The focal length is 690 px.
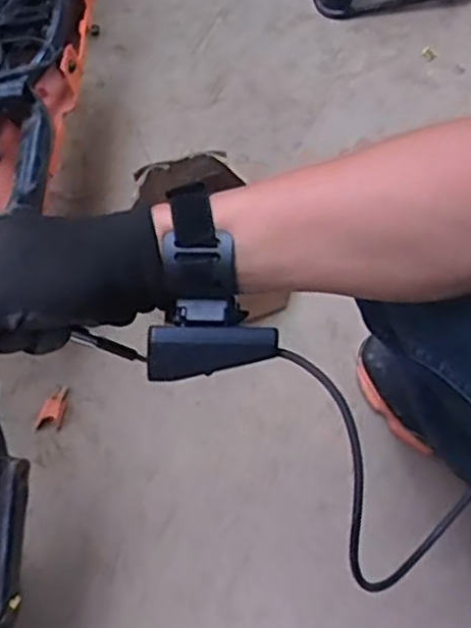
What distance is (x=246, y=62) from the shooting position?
1020 millimetres

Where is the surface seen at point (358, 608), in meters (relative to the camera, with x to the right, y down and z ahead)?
(0.119, 0.282, 0.730)

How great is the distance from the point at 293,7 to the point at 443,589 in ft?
2.769

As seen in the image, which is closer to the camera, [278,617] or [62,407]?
[278,617]

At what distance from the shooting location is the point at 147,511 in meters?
0.762

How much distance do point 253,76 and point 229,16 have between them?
0.142 meters

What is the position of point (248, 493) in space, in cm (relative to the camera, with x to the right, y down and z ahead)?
(1.3, 18.8, 78.5)

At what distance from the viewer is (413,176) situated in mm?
328

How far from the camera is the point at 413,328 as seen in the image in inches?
17.41

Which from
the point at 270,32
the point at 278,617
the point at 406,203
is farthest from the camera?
the point at 270,32

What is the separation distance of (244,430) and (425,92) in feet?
1.905

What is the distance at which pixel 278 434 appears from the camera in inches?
31.88

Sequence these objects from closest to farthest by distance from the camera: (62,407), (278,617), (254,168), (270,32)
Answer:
(278,617) < (62,407) < (254,168) < (270,32)

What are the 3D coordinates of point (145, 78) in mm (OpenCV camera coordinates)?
(-138, -360, 1019)

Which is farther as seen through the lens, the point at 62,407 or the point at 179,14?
the point at 179,14

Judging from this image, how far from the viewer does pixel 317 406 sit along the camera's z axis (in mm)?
810

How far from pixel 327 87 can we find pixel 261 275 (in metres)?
0.749

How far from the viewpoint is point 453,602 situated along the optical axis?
73.0cm

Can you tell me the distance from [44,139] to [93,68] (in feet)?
1.397

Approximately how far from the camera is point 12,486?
519 millimetres

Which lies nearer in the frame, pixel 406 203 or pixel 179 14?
pixel 406 203

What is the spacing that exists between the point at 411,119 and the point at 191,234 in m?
0.765

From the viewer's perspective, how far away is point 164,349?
1.211 ft
